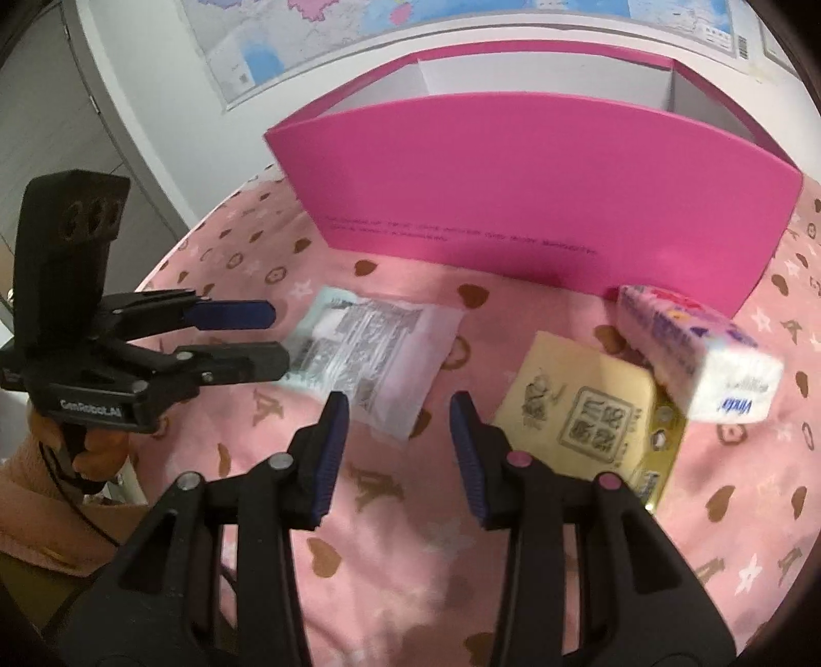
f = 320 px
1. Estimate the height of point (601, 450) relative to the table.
about 2.4 cm
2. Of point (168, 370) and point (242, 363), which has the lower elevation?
point (242, 363)
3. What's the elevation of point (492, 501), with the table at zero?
about 4.6 cm
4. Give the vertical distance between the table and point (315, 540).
about 0.0 cm
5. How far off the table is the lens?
about 13.0 cm
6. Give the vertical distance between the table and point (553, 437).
about 2.4 cm
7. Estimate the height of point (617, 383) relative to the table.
about 2.5 cm
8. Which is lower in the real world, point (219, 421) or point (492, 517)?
point (219, 421)
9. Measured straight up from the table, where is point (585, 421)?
about 2.4 cm
